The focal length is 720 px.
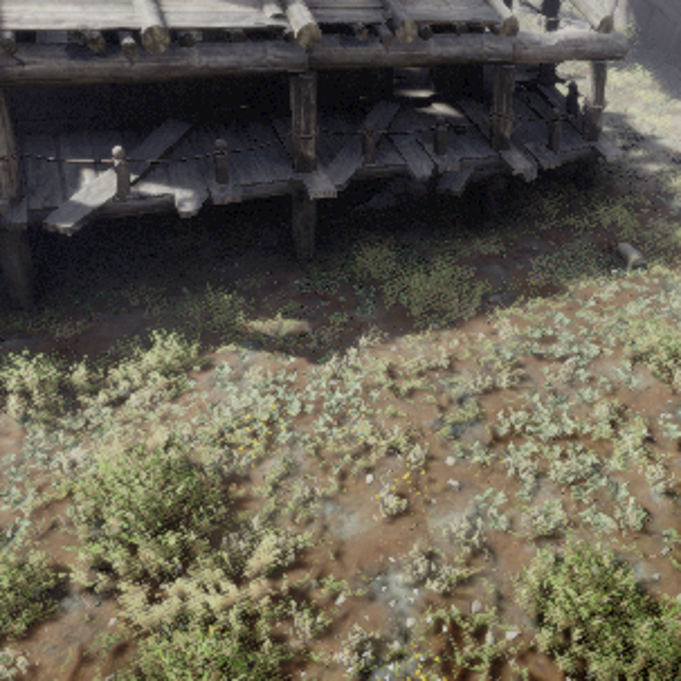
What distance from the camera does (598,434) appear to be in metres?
10.0

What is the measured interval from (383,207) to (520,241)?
3.01 meters

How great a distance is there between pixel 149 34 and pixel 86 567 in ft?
24.0

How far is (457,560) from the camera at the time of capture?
8.80 metres

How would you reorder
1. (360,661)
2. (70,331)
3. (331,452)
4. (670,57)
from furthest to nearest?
(670,57) → (70,331) → (331,452) → (360,661)

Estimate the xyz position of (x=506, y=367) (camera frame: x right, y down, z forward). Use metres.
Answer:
(2.73, 0.42, 11.45)

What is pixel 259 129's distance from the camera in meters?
14.2

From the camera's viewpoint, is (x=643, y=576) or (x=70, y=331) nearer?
(x=643, y=576)

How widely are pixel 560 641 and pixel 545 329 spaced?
5.52 metres

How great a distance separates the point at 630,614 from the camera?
778 centimetres

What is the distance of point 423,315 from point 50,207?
6077 millimetres

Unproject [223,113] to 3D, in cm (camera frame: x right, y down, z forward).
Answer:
(-216, -445, 1430)

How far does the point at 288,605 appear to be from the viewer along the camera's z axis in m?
8.65

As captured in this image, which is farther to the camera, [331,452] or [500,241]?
[500,241]

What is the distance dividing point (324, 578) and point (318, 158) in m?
7.71

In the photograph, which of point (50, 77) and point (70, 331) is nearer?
point (50, 77)

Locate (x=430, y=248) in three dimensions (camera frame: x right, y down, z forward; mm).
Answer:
(1890, -1906, 14525)

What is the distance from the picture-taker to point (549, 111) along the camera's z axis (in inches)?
628

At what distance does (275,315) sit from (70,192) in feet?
12.2

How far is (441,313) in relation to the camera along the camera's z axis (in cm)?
1236

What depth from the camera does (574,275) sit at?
13.1 metres

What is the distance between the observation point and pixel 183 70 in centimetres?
1150

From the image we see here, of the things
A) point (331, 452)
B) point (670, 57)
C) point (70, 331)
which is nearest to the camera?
point (331, 452)
